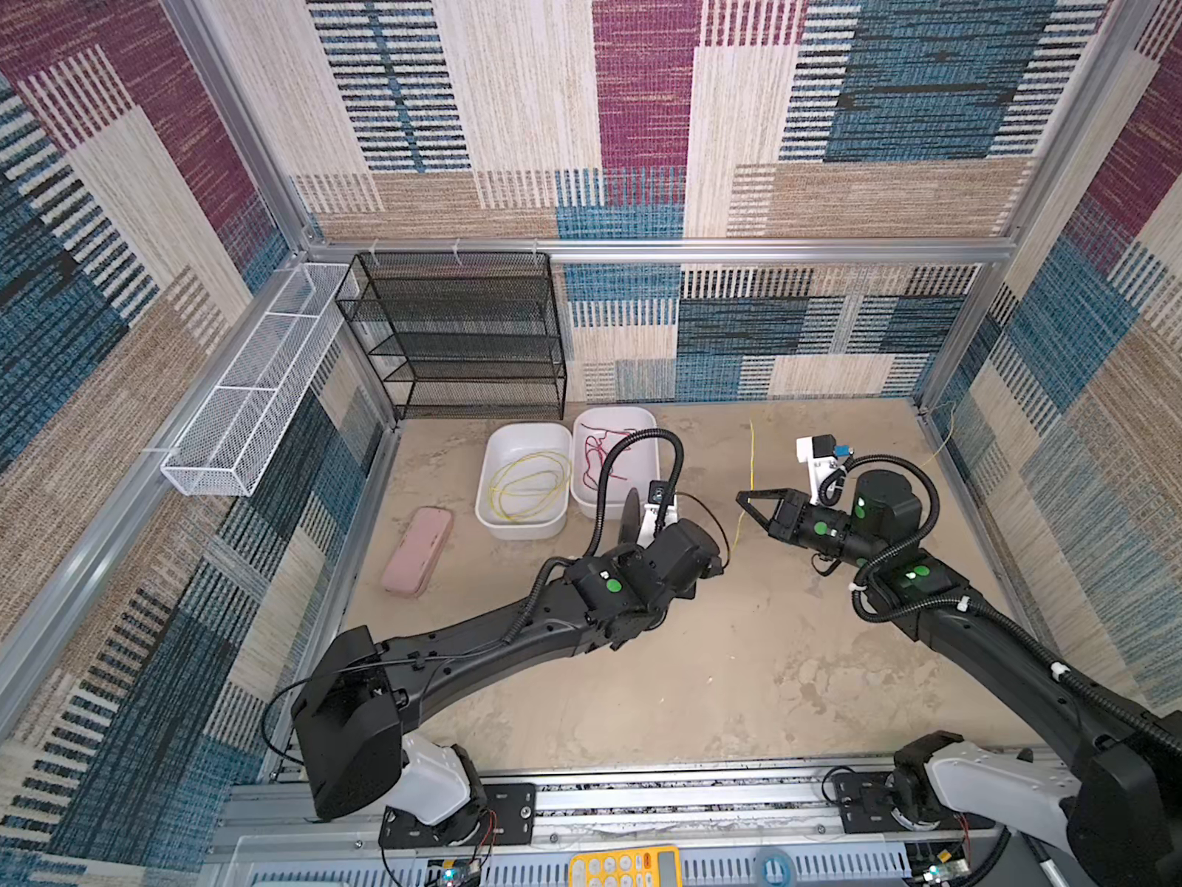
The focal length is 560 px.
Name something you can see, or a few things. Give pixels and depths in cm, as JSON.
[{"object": "pink eraser block", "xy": [411, 566], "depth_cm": 95.5}]
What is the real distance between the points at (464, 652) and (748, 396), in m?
0.961
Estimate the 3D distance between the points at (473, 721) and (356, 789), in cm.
41.1
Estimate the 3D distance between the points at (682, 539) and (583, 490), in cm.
51.8
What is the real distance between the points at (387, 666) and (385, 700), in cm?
2.9
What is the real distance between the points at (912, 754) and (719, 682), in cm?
27.7
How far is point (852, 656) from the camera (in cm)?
88.3
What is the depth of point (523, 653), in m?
0.492
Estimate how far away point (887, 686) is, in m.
0.852
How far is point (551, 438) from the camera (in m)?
1.112
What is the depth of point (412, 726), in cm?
44.3
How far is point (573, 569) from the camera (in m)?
0.555
